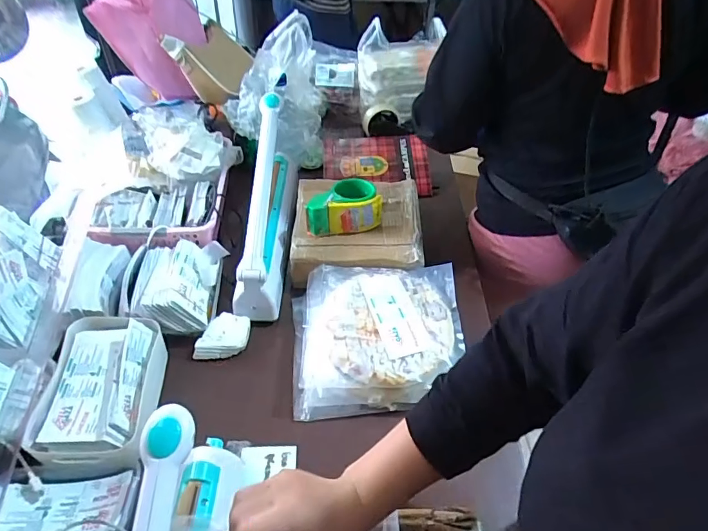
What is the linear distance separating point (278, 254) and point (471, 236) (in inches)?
16.63

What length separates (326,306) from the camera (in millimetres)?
706

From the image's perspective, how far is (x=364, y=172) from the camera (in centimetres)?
107.1

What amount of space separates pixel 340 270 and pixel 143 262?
13.52 inches

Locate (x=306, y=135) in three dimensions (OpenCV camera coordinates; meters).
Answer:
(-0.114, -0.309, 1.065)

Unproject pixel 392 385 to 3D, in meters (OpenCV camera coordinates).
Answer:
(0.055, 0.169, 0.632)

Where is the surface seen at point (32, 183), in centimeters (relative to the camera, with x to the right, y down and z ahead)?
(-63.0, -16.0, 87.6)

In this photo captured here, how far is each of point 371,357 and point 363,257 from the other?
200 millimetres

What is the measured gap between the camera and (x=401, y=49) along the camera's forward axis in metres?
1.096

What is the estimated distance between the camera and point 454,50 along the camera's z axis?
71.2cm

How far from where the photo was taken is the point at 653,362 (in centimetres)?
21.9

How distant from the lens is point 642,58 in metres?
0.622

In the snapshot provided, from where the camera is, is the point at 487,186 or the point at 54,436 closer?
the point at 54,436

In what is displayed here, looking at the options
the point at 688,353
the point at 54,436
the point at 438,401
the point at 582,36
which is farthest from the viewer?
the point at 582,36

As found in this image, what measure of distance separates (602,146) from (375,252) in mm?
403

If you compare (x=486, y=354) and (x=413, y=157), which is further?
(x=413, y=157)

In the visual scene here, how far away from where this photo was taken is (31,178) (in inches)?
34.57

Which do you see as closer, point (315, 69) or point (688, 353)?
point (688, 353)

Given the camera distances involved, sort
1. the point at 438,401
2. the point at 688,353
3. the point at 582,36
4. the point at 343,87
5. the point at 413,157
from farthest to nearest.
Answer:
1. the point at 343,87
2. the point at 413,157
3. the point at 582,36
4. the point at 438,401
5. the point at 688,353

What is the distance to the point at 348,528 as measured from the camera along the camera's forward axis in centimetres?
38.5

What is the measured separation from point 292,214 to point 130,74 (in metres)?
0.558

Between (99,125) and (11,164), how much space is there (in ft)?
0.681

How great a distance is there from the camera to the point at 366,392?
637mm
